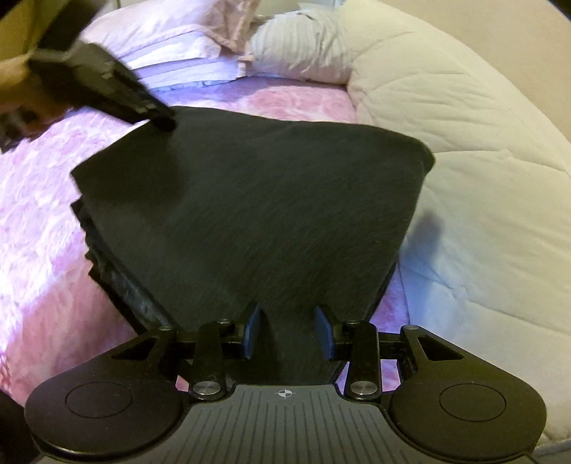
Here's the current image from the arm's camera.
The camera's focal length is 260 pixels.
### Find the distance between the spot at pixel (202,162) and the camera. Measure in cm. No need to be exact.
About 22 centimeters

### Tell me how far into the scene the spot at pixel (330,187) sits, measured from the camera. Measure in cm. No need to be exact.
About 19 centimeters

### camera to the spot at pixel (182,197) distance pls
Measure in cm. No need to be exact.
About 20 centimeters

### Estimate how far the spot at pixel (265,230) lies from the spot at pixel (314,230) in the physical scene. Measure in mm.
About 32 millimeters

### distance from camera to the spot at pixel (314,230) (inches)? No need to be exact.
About 7 inches

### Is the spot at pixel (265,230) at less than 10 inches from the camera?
Yes

